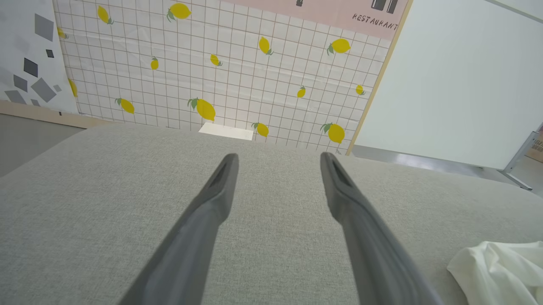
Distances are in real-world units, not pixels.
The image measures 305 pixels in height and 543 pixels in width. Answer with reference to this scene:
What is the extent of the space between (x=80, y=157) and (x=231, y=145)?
0.220 metres

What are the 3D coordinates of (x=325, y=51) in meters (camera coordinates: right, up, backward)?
(0.203, 0.344, -0.765)

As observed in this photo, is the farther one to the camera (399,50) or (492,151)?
(492,151)

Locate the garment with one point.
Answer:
(500, 266)

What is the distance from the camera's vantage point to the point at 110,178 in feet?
0.852

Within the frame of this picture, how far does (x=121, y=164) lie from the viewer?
0.285m

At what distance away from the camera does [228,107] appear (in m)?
0.875

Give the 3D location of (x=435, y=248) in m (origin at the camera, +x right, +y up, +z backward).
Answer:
(0.206, -0.128, -0.251)

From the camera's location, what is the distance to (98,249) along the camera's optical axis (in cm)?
18.1

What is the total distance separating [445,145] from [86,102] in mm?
1792

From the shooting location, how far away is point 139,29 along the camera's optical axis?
28.98 inches

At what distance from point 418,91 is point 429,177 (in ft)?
2.576

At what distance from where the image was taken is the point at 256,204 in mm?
260

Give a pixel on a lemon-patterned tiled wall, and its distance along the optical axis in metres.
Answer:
(212, 76), 0.815 metres

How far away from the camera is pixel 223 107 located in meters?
0.878

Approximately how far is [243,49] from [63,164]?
2.126ft

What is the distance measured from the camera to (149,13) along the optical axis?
2.337ft

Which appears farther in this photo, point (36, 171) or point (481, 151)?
point (481, 151)

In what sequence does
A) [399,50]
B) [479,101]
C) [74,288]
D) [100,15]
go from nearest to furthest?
[74,288] < [100,15] < [399,50] < [479,101]
